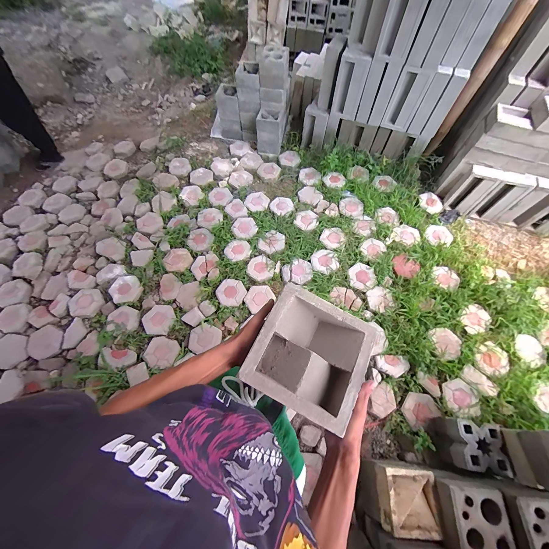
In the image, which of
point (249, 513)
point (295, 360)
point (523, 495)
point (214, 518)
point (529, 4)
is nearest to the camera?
point (214, 518)

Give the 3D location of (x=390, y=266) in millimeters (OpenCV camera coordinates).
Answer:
(812, -57, 1675)

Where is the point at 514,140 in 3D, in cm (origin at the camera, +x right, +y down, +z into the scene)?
(147.7, -82.3, 146.9)

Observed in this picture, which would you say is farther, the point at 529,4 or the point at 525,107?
the point at 525,107

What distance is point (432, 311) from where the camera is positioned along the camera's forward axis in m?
1.524

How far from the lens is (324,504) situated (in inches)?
14.40

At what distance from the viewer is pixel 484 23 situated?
4.184 ft

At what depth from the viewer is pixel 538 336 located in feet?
4.663

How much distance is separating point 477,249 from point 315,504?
2.039 meters

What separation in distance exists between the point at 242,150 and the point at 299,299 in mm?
2126

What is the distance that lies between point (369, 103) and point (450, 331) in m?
1.654

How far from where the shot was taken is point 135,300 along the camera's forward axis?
1.584 m

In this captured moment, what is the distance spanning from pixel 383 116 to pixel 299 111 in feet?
3.001

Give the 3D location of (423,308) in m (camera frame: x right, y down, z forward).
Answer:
(0.950, 0.219, 1.529)

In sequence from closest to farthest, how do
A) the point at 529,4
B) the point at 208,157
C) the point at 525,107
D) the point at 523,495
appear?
the point at 523,495
the point at 529,4
the point at 525,107
the point at 208,157

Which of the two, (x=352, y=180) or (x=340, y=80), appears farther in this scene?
(x=352, y=180)

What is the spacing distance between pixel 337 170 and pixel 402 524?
6.947ft

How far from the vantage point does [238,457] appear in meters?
0.317

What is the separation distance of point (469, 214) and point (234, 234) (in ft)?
6.035

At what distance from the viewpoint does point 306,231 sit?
184.2 centimetres

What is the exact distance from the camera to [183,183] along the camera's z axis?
2.026 metres

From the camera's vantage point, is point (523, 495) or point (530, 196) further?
point (530, 196)

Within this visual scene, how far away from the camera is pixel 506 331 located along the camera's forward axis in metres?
1.418
